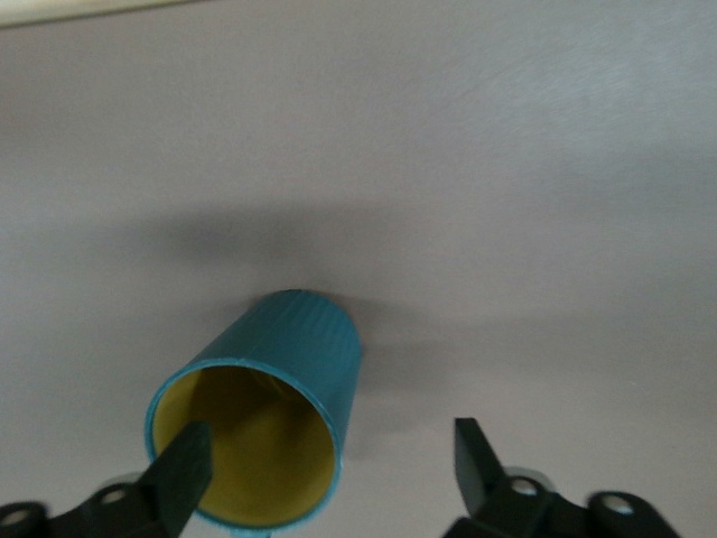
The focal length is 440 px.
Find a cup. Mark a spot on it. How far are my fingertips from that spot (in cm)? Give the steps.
Where the fingertips would meet: at (332, 428), depth ~ 16.4 cm
Cup: at (270, 460), depth ~ 20.7 cm
Ahead = object depth - fingertip depth = 20.7 - 16.4 = 4.3 cm
Right of the fingertips ~ -3.3 cm
Down from the fingertips ~ 3.1 cm
Distance = sqrt(ahead**2 + right**2 + down**2) = sqrt(4.3**2 + (-3.3)**2 + 3.1**2) = 6.2 cm
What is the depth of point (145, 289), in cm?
25.6
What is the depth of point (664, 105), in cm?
19.9
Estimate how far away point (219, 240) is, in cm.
24.2
